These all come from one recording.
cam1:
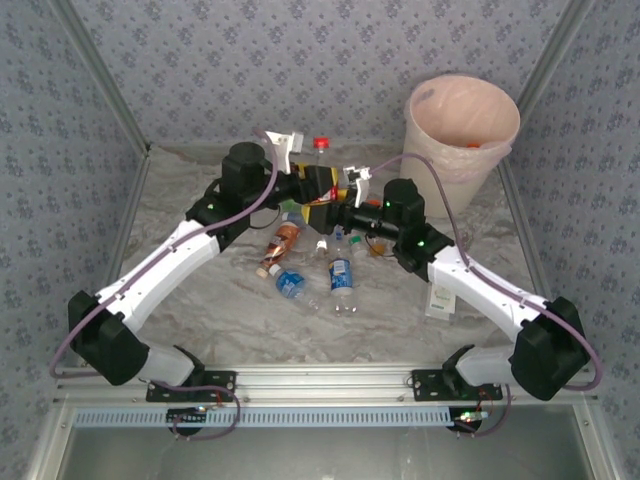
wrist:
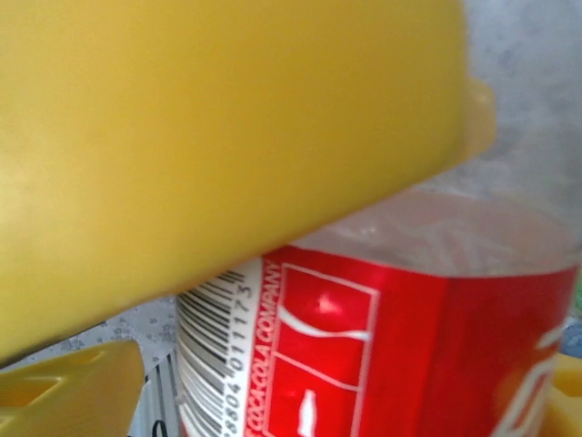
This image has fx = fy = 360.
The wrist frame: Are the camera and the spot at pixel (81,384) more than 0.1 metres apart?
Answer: No.
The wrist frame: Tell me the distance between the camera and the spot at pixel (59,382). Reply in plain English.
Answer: 0.070 metres from the camera.
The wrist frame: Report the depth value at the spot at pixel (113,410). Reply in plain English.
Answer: Depth: 0.079 metres.
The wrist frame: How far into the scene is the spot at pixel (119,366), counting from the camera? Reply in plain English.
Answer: Close to 0.081 metres.
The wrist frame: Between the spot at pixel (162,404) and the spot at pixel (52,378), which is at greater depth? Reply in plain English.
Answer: That would be the spot at pixel (162,404).
